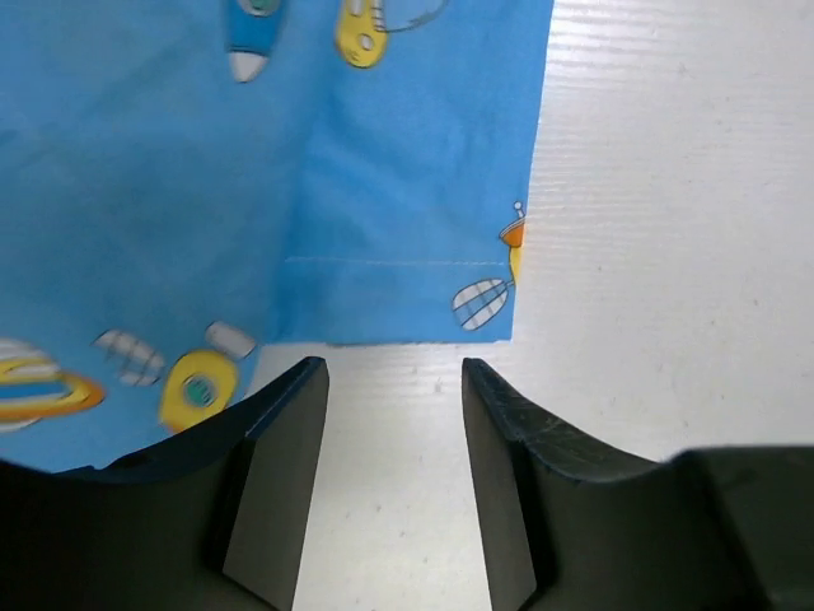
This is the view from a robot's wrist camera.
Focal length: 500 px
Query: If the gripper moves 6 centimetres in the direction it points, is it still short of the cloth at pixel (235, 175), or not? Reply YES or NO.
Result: NO
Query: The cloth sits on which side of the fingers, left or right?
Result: left
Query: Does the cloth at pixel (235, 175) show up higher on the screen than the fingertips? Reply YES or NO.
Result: YES
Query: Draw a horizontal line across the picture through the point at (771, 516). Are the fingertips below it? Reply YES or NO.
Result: NO
